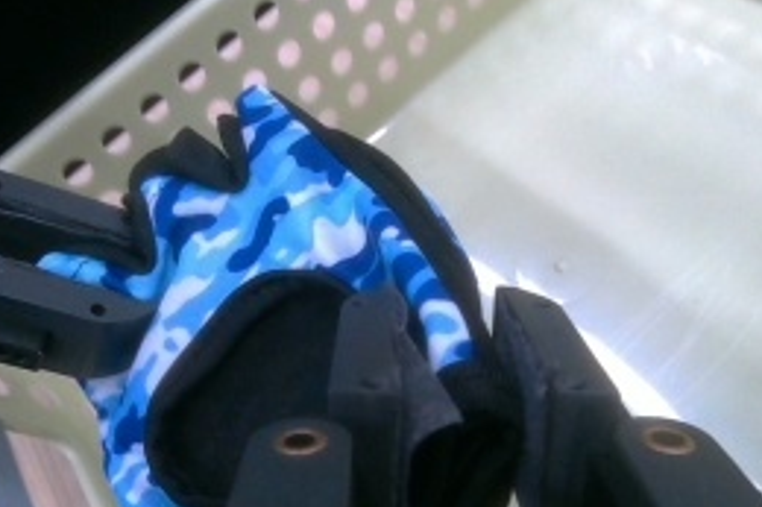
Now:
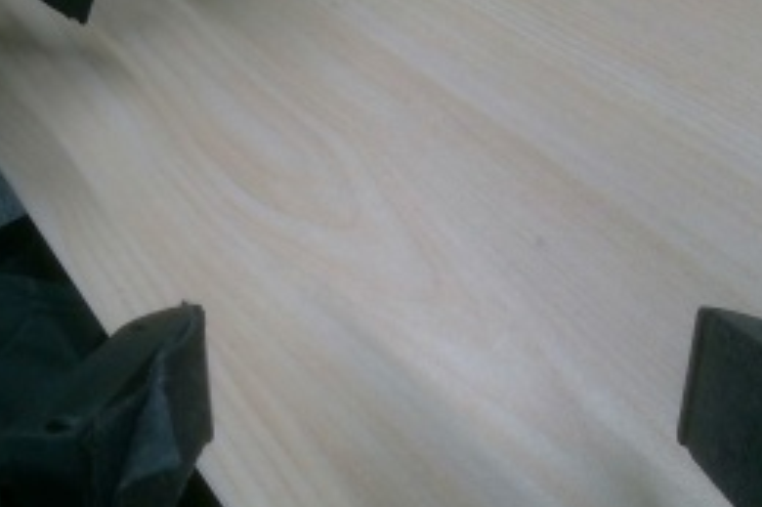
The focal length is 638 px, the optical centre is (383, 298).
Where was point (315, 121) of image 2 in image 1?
out of view
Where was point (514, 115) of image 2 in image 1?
out of view
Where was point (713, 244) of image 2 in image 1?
out of view
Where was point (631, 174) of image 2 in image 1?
out of view
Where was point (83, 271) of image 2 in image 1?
out of view
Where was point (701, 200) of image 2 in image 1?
out of view
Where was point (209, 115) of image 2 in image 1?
out of view
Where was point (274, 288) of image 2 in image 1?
out of view
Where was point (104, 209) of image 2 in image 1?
out of view
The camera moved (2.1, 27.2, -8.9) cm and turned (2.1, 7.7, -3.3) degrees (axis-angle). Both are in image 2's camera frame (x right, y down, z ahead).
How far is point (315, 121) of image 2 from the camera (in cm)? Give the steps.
In image 1: out of view, so can't triangulate
Estimated depth ≈ 17.9 cm
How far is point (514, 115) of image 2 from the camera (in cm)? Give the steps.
In image 1: out of view, so can't triangulate
Estimated depth ≈ 16.8 cm
